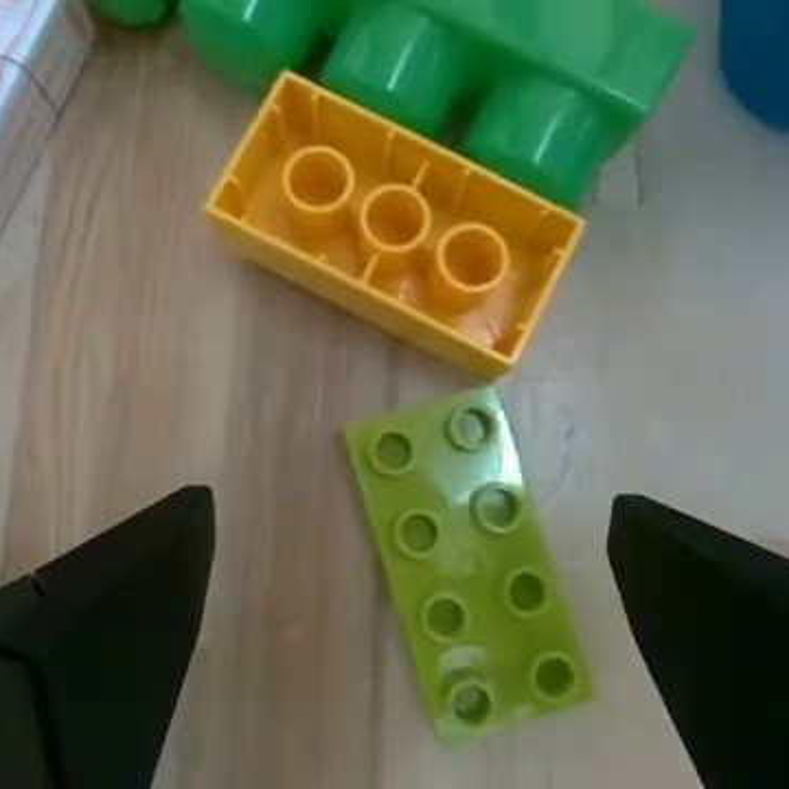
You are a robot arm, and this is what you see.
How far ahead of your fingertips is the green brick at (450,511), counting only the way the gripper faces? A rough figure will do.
3cm
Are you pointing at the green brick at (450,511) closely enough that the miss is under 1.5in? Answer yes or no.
yes
